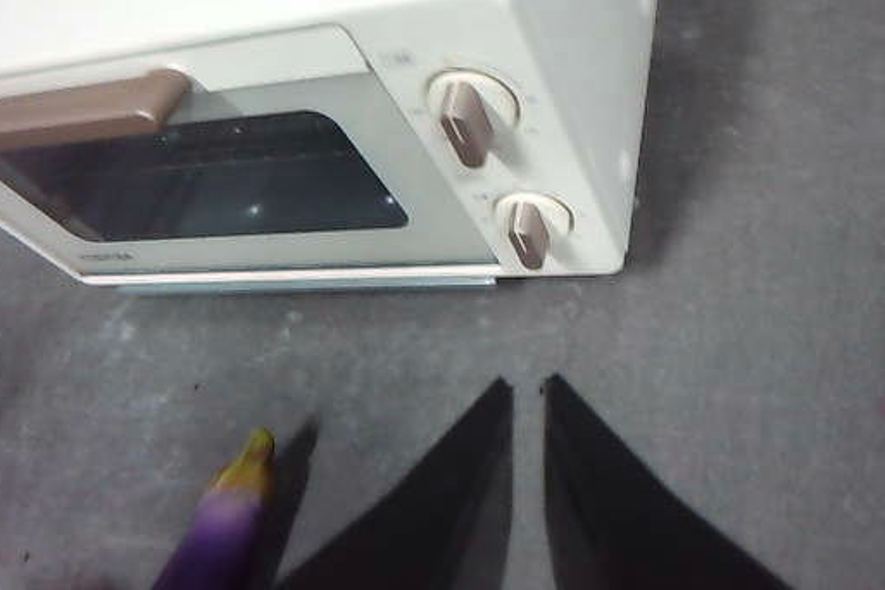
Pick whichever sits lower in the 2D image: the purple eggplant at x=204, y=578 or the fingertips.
The purple eggplant at x=204, y=578

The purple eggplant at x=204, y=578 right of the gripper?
Nope

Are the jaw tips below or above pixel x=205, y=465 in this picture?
Above

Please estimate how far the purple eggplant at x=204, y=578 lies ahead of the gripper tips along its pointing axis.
16.2 cm

